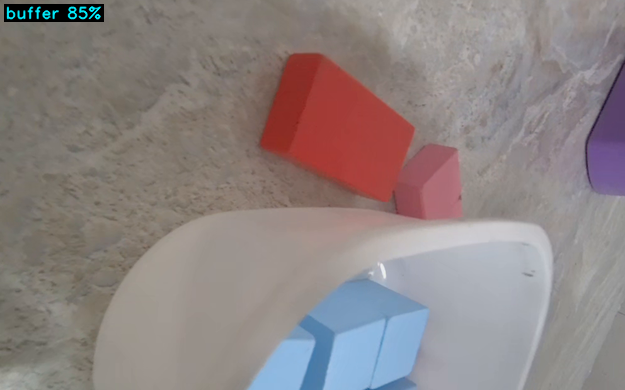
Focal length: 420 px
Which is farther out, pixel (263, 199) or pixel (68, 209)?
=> Pixel (263, 199).
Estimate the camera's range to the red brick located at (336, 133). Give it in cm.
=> 13.9 cm.
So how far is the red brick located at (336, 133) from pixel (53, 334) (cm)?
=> 9.9 cm.
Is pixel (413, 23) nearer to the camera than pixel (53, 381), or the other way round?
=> Pixel (53, 381).
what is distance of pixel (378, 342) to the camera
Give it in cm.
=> 15.7 cm.
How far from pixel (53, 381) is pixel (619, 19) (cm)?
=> 39.6 cm.
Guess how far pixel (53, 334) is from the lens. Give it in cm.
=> 9.8 cm.
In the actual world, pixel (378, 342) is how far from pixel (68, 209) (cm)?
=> 11.4 cm.
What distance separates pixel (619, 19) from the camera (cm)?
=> 34.1 cm.
